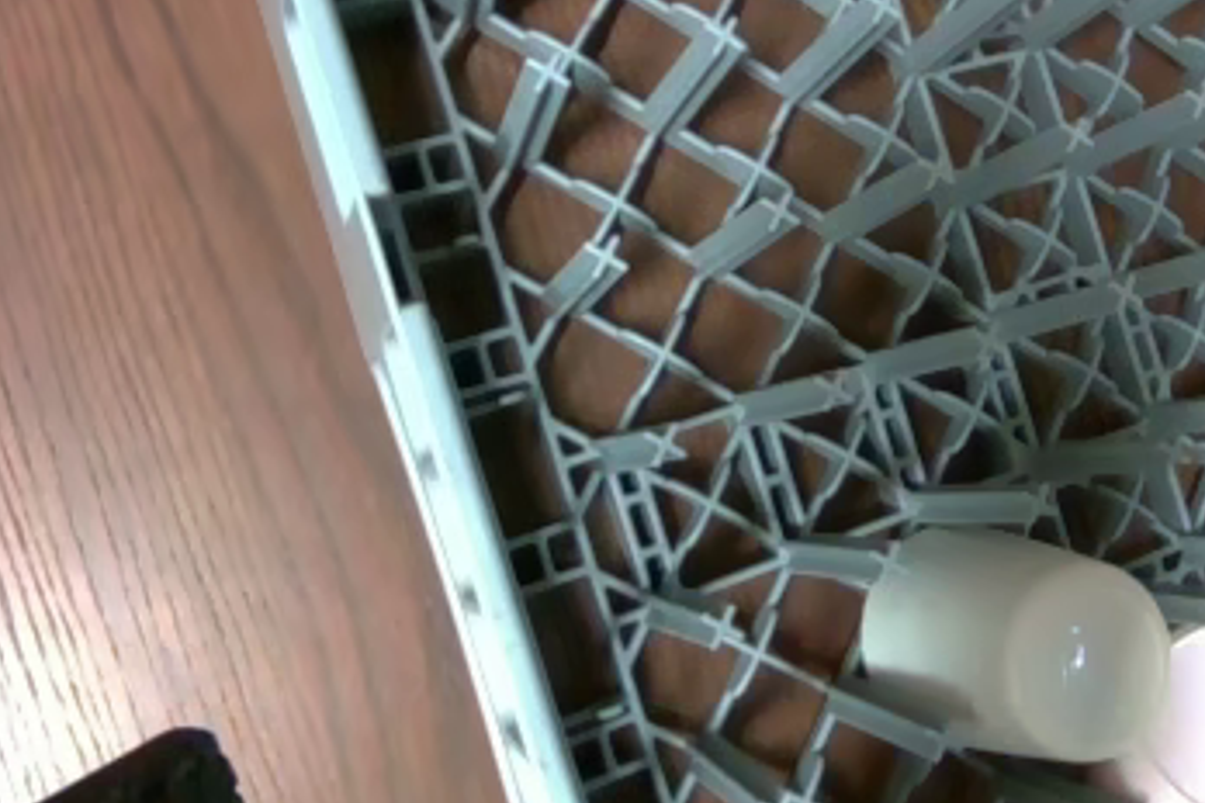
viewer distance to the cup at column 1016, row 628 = 32.5 centimeters.
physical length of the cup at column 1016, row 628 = 10.0 centimeters.
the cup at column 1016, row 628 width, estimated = 6.3 centimeters.
